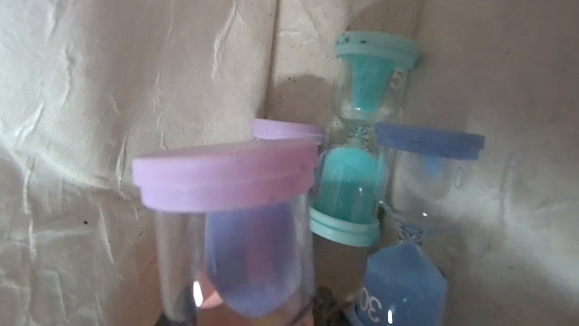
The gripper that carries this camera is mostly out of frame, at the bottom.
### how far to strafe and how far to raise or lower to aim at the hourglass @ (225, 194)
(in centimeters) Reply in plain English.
In the wrist camera view, aligning the jaws with the hourglass @ (225, 194) takes a move of 0.5 cm to the left and 5.1 cm up.

